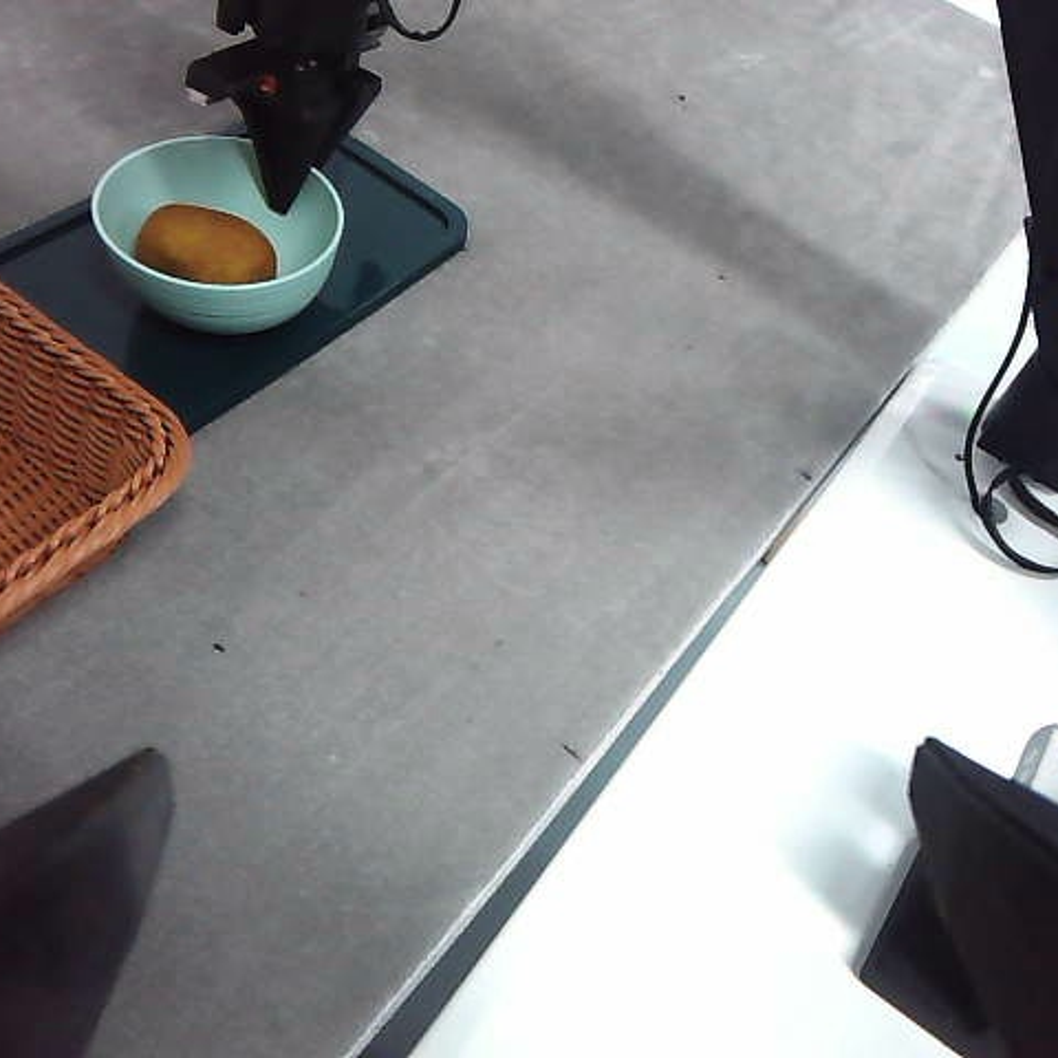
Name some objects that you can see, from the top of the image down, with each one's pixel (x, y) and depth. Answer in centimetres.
light green bowl: [212, 170], 54.7 cm
brown bread roll: [186, 241], 50.2 cm

